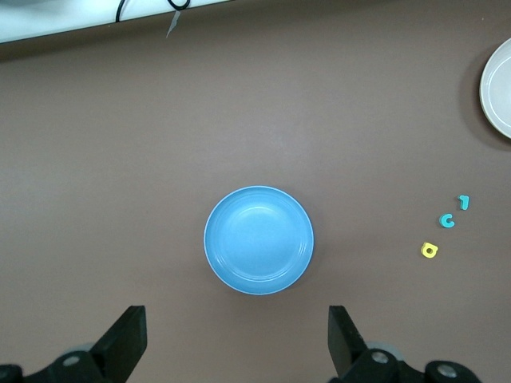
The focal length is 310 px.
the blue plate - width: 196 millimetres
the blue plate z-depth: 572 millimetres
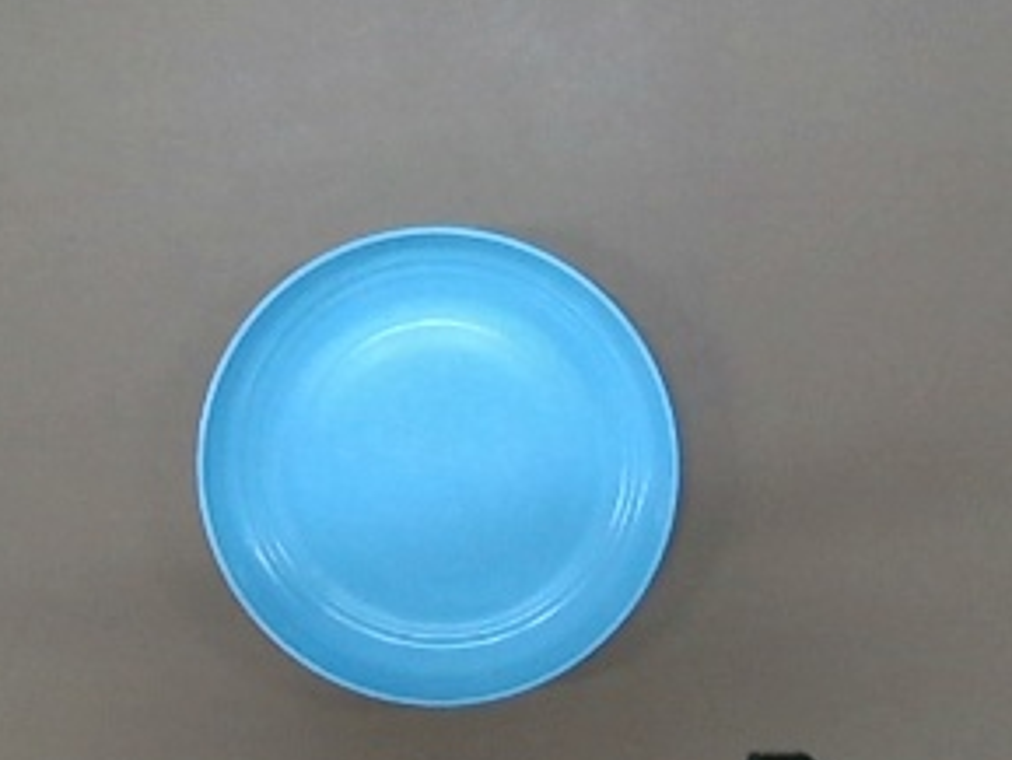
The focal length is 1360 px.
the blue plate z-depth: 572 millimetres
